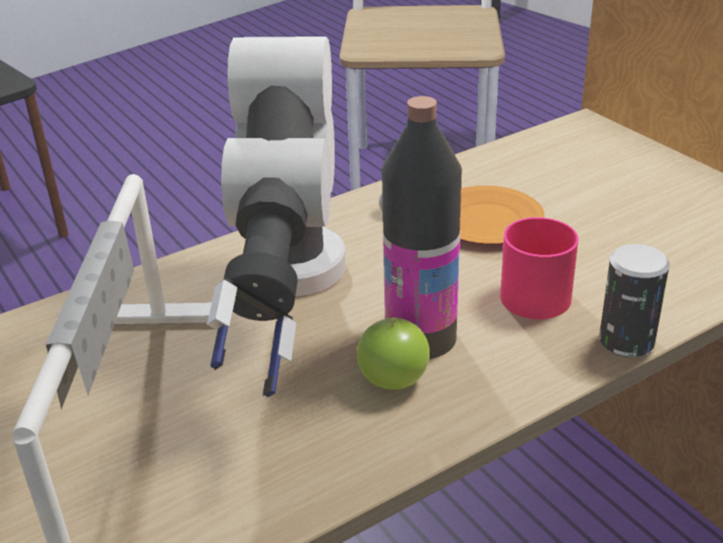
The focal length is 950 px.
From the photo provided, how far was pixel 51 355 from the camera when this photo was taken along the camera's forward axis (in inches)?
32.52

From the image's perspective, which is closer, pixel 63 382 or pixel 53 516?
pixel 53 516

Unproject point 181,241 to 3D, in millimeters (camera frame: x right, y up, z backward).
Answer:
(-504, 85, -2647)

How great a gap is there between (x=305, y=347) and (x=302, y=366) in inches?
1.47

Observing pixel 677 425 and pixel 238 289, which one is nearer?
pixel 238 289

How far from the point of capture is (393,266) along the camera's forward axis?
3.505 ft

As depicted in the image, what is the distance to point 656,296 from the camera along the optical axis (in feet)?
3.500

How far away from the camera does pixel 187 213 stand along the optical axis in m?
2.774

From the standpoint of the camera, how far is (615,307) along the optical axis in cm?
108.6

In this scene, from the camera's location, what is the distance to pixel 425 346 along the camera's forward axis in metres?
1.059

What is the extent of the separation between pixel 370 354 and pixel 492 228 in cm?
38.9

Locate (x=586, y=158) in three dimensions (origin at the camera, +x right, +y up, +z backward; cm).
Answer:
(36.3, 18.2, -153.0)

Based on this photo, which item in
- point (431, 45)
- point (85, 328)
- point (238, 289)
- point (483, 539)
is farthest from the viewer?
point (431, 45)

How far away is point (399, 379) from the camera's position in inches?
41.18

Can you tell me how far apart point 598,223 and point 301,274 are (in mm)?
451

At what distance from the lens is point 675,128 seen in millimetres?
1527

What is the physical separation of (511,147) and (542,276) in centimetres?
47.3
